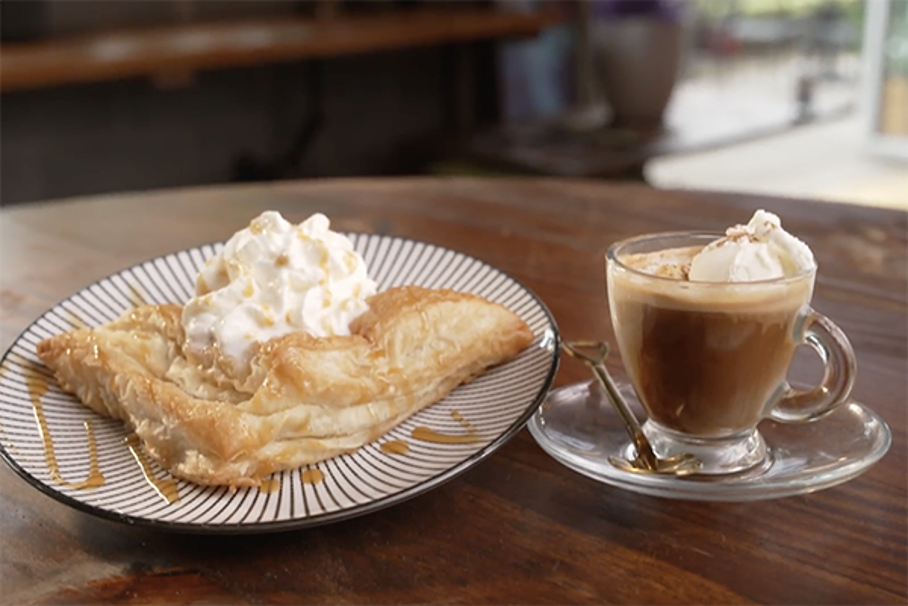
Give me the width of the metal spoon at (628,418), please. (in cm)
1.8 cm
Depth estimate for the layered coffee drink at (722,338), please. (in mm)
556 mm
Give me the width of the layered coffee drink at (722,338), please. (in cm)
7.3 cm
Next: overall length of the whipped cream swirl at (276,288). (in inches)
3.0 in
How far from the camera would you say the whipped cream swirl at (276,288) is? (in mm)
601 mm
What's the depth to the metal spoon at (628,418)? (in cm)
57.2 cm
